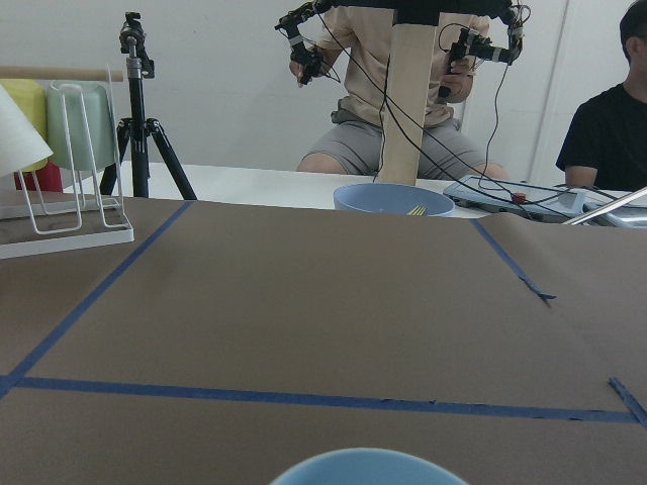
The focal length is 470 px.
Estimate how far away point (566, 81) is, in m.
2.403
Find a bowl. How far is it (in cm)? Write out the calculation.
Position in the image: (362, 197)
Opposite edges: (333, 196), (452, 201)
Size in the image = √((452 - 333)² + (201 - 196)²) = 119 px
Physical size ≈ 19.7 cm
Depth = focal length × physical size / size in the image = 470 × 19.7 / 119 = 77.8 cm
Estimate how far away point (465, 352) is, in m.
0.356
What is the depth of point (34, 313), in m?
0.369
